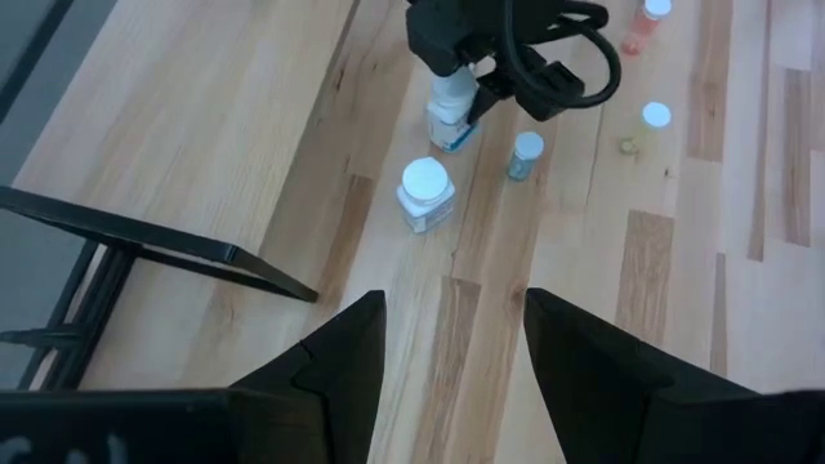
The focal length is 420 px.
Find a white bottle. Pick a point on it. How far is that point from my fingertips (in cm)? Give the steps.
Where the fingertips would meet: at (455, 309), depth ~ 11.0 cm
White bottle: at (426, 192), depth ~ 35.9 cm
Forward = object depth - fingertip depth = 35.9 - 11.0 = 24.9 cm
Right of the fingertips ~ -0.2 cm
Down from the fingertips ~ -5.7 cm
Total distance = sqrt(forward**2 + right**2 + down**2) = sqrt(24.9**2 + (-0.2)**2 + (-5.7)**2) = 25.5 cm
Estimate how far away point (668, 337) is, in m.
0.397
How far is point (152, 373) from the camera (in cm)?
40.6
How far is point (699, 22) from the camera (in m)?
0.498
